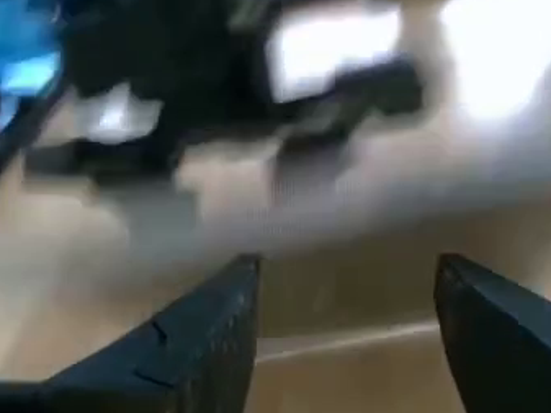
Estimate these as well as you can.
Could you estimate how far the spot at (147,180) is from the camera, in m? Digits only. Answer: 0.232
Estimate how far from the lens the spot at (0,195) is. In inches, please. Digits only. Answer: 15.1
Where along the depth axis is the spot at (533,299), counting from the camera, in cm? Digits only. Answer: 8.3
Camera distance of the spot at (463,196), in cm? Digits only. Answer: 26.0
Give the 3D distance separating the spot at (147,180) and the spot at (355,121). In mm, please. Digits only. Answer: 93
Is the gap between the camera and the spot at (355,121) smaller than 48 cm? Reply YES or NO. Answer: YES
